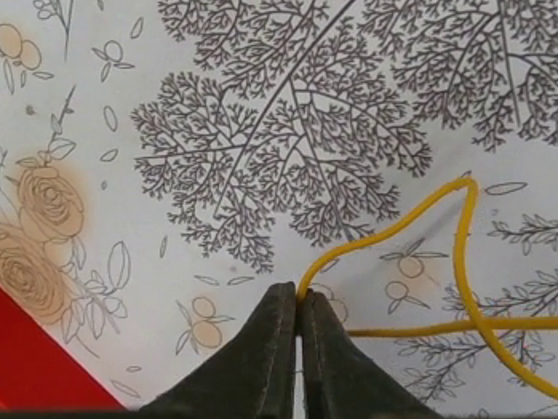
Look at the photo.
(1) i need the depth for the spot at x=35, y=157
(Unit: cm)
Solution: 20.1 cm
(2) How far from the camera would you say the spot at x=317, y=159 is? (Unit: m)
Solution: 0.159 m
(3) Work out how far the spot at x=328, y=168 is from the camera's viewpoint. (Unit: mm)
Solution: 158 mm
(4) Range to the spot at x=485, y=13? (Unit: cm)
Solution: 12.7 cm
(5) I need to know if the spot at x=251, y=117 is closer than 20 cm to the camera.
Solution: yes
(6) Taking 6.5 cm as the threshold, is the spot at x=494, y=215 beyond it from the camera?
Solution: yes
